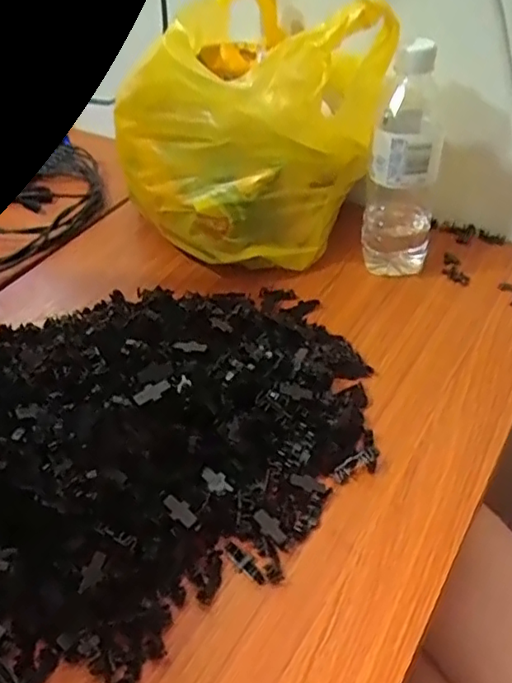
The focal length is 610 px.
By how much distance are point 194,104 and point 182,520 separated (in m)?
0.350

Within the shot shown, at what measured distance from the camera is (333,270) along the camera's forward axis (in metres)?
0.644

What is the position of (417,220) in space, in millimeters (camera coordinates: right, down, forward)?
(165, -123, 628)

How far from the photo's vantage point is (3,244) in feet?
2.348

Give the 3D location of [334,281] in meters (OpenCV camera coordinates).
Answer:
(0.081, -0.062, 0.640)

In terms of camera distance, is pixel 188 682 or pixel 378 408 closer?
pixel 188 682

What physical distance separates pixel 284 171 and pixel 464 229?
0.757 ft

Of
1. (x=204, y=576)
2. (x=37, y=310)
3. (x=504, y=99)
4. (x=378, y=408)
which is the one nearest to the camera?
(x=204, y=576)

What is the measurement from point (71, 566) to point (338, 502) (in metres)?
0.183

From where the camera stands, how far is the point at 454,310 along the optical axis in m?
0.586

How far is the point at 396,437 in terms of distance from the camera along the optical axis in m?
0.472

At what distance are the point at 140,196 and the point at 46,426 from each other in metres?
0.324

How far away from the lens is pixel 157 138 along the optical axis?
0.588 metres

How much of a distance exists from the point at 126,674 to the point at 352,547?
15.9 cm

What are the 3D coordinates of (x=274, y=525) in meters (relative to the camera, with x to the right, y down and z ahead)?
(0.013, 0.123, 0.413)

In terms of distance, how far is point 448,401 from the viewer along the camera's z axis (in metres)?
0.507

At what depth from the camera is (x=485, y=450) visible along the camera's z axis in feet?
1.568

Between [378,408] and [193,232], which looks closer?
[378,408]

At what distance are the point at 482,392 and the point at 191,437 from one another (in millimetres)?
255

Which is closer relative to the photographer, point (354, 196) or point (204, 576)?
point (204, 576)

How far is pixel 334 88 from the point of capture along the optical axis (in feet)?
1.876

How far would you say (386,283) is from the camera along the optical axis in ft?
2.052

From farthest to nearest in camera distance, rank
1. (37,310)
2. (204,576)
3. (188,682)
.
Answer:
(37,310)
(204,576)
(188,682)
